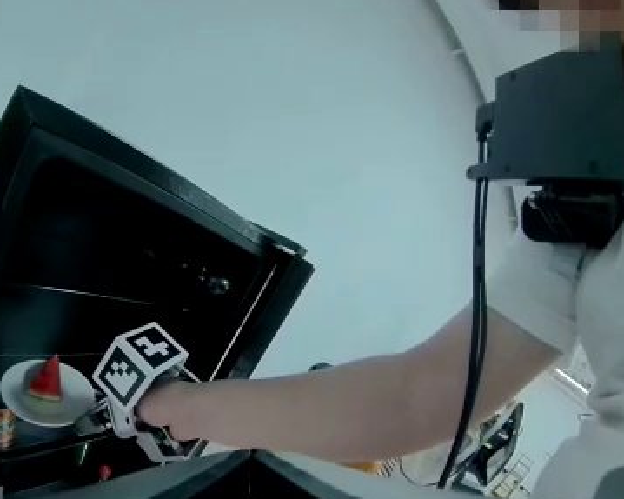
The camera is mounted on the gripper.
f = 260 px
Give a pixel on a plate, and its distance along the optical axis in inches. x=46, y=412, 8.0 inches
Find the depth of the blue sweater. The camera can't see the blue sweater from here.
